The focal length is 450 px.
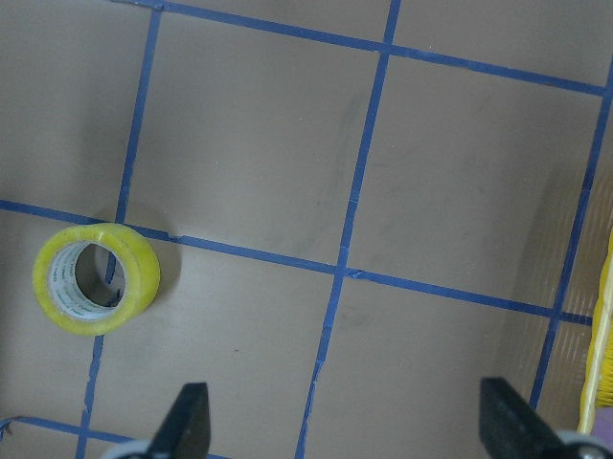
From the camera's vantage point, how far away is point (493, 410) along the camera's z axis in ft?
0.44

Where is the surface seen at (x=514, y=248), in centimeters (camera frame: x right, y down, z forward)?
(21.9, 1.8, 46.9)

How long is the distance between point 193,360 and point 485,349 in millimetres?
316

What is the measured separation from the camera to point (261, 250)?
47.7 centimetres

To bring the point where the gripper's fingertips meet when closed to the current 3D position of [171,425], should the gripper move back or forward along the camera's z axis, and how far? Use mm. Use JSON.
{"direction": "back", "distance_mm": 42}

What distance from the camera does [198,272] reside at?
481mm

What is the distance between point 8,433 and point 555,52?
2.375ft

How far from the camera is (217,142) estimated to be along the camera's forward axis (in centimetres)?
46.9

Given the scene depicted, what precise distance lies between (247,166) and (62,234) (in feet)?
0.63

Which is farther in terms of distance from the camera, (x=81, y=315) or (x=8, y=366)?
(x=8, y=366)

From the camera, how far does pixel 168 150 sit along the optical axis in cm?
47.1

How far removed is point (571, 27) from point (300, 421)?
50.3 cm

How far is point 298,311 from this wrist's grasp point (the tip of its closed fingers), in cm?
32.2

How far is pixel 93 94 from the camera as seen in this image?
469mm

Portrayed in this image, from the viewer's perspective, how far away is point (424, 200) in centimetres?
46.8

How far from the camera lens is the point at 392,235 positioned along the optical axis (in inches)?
18.57

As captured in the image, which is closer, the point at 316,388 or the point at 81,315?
the point at 81,315

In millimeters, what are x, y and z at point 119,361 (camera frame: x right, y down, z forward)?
(-208, 145, 491)

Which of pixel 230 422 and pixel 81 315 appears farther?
pixel 230 422

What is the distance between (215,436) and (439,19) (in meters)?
0.51

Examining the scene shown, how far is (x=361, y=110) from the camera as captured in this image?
1.518ft

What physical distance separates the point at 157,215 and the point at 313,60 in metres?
0.23

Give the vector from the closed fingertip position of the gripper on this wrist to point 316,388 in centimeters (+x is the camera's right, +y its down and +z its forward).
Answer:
(-0.3, 11.5, 32.6)

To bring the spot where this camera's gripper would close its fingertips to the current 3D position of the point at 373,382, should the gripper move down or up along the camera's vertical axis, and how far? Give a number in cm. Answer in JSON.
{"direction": "down", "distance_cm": 10.7}

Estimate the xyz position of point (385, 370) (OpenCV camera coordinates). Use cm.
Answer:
(8.4, 15.2, 48.3)
